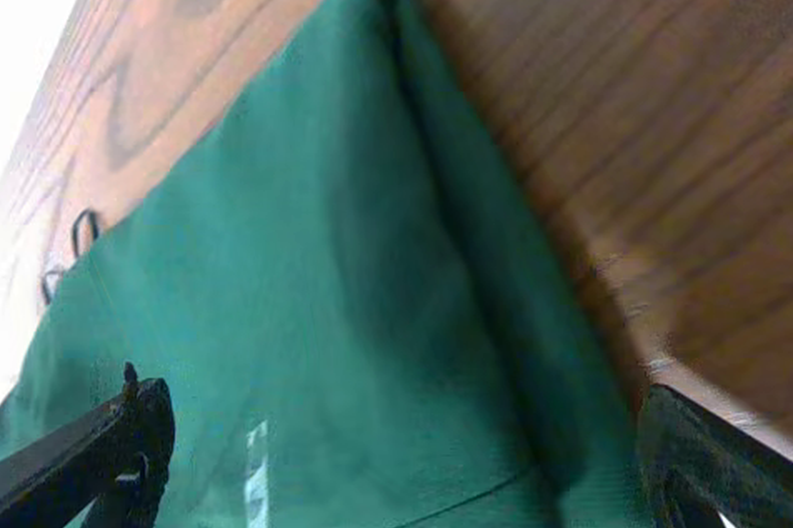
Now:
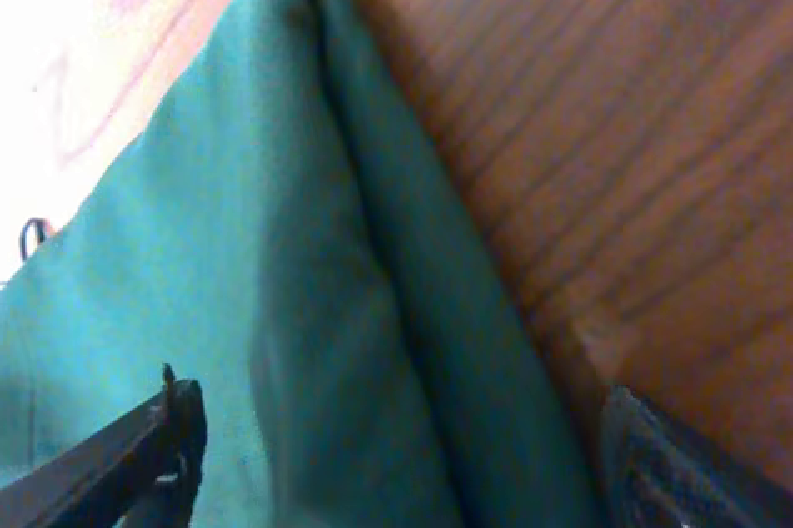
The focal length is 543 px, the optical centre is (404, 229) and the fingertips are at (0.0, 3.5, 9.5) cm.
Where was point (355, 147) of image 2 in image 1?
[426, 142]
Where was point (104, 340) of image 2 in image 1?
[168, 322]
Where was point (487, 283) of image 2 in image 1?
[545, 261]
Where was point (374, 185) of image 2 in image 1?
[448, 178]
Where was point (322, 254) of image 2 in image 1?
[404, 232]
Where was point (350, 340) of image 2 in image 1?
[431, 305]
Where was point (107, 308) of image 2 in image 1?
[172, 292]
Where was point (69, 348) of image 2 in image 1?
[131, 331]
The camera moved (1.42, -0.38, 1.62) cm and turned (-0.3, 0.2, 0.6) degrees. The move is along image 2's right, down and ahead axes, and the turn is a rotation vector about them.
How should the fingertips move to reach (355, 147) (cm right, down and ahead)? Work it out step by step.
Match in image 1: (426, 142)
Lens distortion: small
Corrected for the turn = (426, 142) rotated by (0.3, -0.2, -0.6) degrees = (423, 139)
Disparity in x = 423 - 355 = 68 px
Pixels from centre = 423 - 404 = 19 px
Depth = (focal length * move right - pixels from centre * move ahead) / disparity = (543 * 1.42 - 19 * 1.62) / 68 = (771.06 - 30.78) / 68 = 740.28 / 68 = 10.9 cm
Right of the camera = (x - centre x) * depth / focal length = (355 - 404) * 10.9 / 543 = -1.0 cm
Down from the camera = (y - centre y) * depth / focal length = (147 - 229) * 10.9 / 543 = -1.6 cm
From the fingertips = (right, down, depth) - fingertips = (-1.0, -1.6, 10.9) - (0.0, 3.5, 9.5) = (-1.0, -5.1, 1.4) cm
Would closing now pinch that exact spot? no
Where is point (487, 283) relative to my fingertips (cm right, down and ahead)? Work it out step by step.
Match in image 1: (545, 261)
Lens distortion: small
Corrected for the turn = (545, 261) rotated by (0.3, -0.2, -0.6) degrees = (543, 257)
Disparity in x = 543 - 487 = 56 px
Pixels from centre = 543 - 404 = 139 px
Depth = (focal length * move right - pixels from centre * move ahead) / disparity = (543 * 1.42 - 139 * 1.62) / 56 = (771.06 - 225.18) / 56 = 545.88 / 56 = 9.7 cm
Right of the camera = (x - centre x) * depth / focal length = (487 - 404) * 9.7 / 543 = 1.5 cm
Down from the camera = (y - centre y) * depth / focal length = (283 - 229) * 9.7 / 543 = 1.0 cm
From the fingertips = (right, down, depth) - fingertips = (1.5, 1.0, 9.7) - (0.0, 3.5, 9.5) = (1.5, -2.5, 0.2) cm
Would closing now pinch that exact spot? no
